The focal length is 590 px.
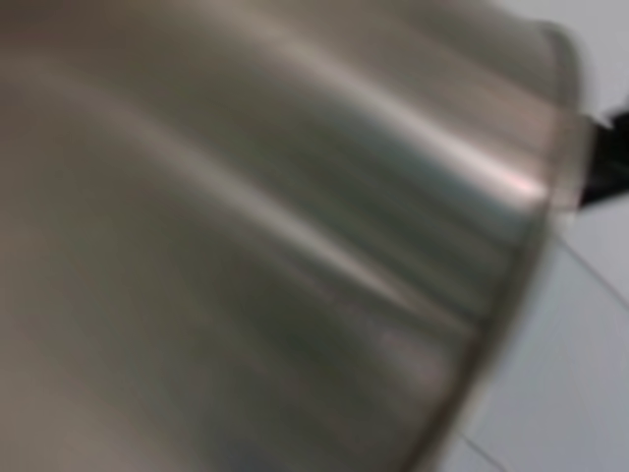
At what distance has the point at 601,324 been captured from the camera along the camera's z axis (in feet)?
2.775

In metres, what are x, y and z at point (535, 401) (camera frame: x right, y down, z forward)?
(0.265, 0.204, 0.745)

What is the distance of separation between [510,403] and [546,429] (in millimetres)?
67

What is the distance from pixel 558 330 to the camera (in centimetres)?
81.6

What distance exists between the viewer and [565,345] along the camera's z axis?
81.4 cm

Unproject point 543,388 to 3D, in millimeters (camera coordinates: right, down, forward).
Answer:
(282, 193, 763)

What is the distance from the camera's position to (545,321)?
81.1 centimetres

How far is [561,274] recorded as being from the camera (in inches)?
32.97

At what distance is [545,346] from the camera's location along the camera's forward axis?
794 millimetres

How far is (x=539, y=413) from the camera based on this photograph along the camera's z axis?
0.742 meters

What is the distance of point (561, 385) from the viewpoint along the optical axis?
2.579 feet

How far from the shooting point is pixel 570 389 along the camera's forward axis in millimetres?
792

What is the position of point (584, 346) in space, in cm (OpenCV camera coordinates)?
(36.2, 15.0, 82.6)
